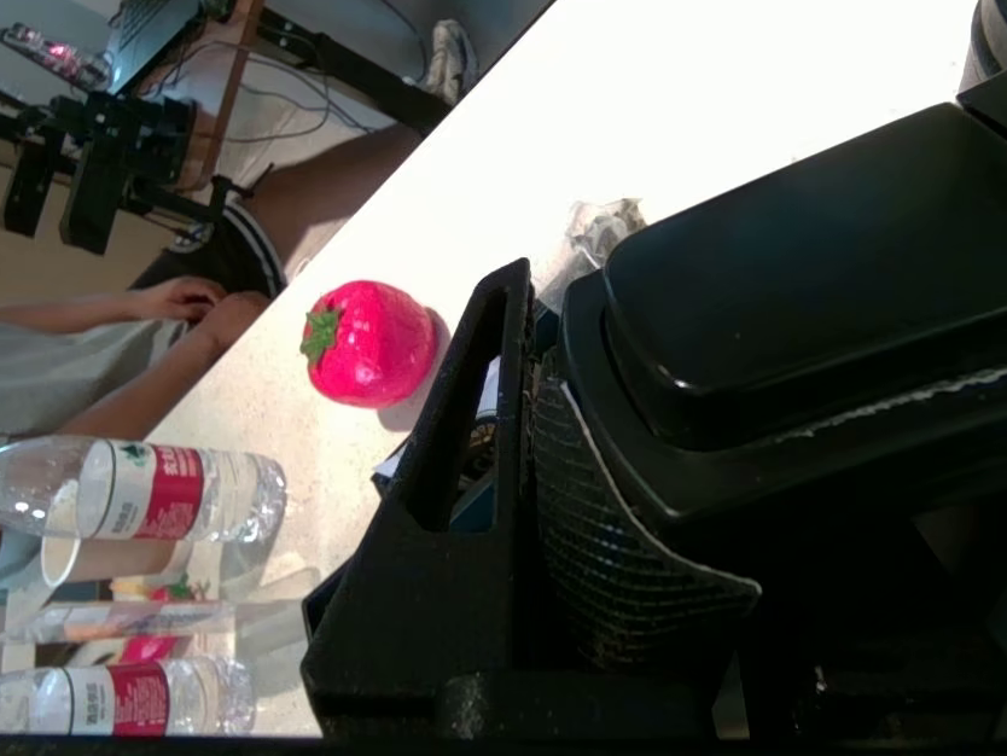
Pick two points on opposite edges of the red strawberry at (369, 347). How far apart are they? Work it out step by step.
Physical size ≈ 7.5 cm
Edge pixels: (355, 408), (386, 283)
Apparent size = √((386 − 355)² + (408 − 283)²) = 129 px
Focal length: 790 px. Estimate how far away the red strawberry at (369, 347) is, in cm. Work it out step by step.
Depth = focal length × physical size / apparent size = 790 × 7.5 / 129 = 45.9 cm
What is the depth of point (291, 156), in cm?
139.1
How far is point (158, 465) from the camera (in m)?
0.514
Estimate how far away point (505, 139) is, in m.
0.479
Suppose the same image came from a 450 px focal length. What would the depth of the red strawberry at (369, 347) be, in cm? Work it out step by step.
Depth = focal length × physical size / apparent size = 450 × 7.5 / 129 = 26.2 cm
